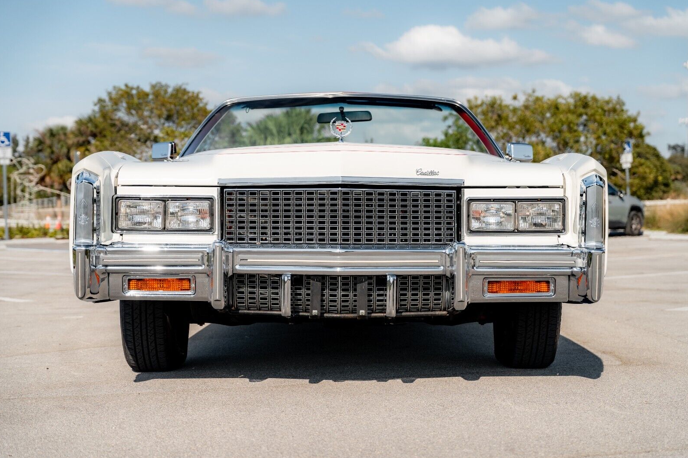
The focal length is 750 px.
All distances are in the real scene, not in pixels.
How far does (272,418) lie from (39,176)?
49.8m

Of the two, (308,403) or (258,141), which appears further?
(258,141)

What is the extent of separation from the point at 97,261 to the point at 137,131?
3652cm

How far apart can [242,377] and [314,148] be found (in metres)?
1.45

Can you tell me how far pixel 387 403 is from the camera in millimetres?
3859

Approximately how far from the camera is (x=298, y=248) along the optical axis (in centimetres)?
391

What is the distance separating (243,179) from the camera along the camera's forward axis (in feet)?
13.1

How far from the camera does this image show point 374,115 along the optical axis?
17.6 ft

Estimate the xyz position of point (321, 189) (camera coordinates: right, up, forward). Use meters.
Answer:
(-0.12, 0.21, 3.97)

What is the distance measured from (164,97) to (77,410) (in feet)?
117

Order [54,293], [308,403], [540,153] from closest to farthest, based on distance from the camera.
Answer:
[308,403]
[54,293]
[540,153]

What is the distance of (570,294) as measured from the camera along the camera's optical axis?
3.94 meters

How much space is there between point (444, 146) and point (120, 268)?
2.65 meters

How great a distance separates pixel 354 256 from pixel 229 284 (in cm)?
68

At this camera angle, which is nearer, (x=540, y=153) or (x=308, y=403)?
(x=308, y=403)

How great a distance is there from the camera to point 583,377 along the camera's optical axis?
4.48m

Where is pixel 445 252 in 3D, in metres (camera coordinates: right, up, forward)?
(0.53, -0.13, 3.93)

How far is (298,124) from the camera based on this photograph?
5.44m

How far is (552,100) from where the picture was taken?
35.8 meters

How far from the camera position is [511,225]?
4067 mm

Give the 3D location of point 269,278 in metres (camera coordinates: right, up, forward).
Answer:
(-0.39, -0.26, 3.94)

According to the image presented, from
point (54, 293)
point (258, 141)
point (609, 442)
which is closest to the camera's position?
point (609, 442)

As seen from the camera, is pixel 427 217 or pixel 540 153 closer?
pixel 427 217
